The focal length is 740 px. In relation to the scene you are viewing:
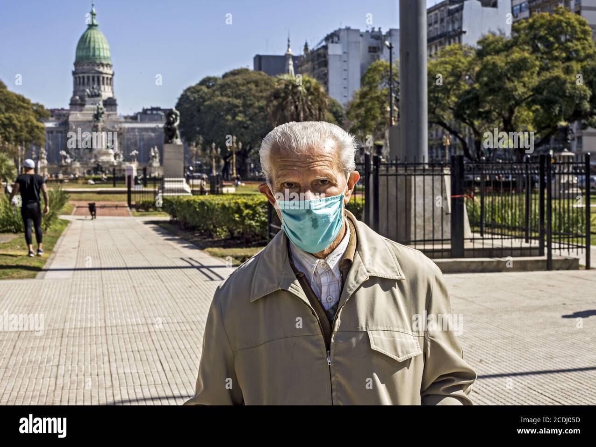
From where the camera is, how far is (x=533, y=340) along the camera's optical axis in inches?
275

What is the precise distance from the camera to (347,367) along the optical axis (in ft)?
7.17

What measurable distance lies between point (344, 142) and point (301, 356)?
0.72 m

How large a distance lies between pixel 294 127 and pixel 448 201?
10.3 metres

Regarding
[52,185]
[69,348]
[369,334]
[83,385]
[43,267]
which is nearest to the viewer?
[369,334]

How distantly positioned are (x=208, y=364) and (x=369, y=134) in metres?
51.8

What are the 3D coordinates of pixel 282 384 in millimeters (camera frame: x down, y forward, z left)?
(483, 2215, 46)

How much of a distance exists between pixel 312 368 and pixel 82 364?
460cm

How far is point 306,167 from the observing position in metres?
2.34

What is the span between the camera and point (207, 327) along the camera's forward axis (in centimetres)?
238

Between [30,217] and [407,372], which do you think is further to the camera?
[30,217]

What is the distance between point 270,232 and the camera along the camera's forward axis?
13564mm

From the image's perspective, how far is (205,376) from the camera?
232 cm

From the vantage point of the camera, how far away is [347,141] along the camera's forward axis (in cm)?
247

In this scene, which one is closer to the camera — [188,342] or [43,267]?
[188,342]

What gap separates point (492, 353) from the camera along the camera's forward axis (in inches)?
258

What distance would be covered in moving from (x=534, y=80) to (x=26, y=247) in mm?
29787

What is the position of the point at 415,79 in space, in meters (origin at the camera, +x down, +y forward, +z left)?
(-2.43, 12.44, -1.98)

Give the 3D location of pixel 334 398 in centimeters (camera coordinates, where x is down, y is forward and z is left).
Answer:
(52, 220, -11)

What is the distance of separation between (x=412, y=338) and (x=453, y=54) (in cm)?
4682

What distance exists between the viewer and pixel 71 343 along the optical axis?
711cm

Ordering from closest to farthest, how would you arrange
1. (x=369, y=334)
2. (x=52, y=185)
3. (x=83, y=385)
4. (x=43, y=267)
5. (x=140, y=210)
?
(x=369, y=334) < (x=83, y=385) < (x=43, y=267) < (x=140, y=210) < (x=52, y=185)

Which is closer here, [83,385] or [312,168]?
[312,168]
